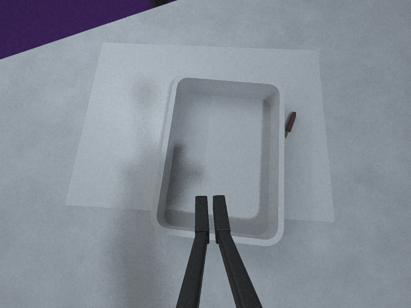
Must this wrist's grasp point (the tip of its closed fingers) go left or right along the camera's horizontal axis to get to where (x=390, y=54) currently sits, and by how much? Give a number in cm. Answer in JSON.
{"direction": "right", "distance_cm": 36.2}

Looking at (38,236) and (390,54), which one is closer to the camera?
(38,236)

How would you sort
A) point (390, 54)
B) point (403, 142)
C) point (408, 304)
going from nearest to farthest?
1. point (408, 304)
2. point (403, 142)
3. point (390, 54)

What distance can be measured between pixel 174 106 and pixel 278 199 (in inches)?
8.23

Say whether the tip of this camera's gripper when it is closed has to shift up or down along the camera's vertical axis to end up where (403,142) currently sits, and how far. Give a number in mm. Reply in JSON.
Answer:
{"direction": "up", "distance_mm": 56}

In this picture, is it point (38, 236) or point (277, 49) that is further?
point (277, 49)

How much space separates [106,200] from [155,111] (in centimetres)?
17.6

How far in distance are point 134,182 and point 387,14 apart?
2.008ft

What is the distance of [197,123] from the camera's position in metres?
0.368

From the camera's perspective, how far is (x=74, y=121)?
376mm

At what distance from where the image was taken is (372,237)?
0.316m

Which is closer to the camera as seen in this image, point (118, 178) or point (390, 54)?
point (118, 178)

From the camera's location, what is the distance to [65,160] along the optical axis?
0.357 m

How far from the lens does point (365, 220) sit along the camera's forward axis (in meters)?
0.323

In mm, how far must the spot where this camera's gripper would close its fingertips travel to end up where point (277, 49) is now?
380

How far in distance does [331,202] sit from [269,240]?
0.139 m

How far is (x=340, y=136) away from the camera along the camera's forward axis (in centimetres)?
36.0

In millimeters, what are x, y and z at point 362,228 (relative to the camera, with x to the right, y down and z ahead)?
(246, 117, 320)

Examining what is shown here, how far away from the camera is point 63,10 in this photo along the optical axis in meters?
1.597

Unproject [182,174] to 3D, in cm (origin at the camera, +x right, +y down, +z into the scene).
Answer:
(-3.9, 3.5, 34.4)

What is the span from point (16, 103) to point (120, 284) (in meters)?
0.381

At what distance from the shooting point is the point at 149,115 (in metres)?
0.377

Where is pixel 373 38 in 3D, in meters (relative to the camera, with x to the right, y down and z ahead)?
(0.340, -0.234, 0.413)

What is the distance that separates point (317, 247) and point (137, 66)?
0.452 meters

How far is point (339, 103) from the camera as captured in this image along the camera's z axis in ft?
1.235

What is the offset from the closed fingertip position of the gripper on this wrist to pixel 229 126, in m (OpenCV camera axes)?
(0.040, -0.086, 0.207)

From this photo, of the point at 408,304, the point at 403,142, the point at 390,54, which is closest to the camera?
the point at 408,304
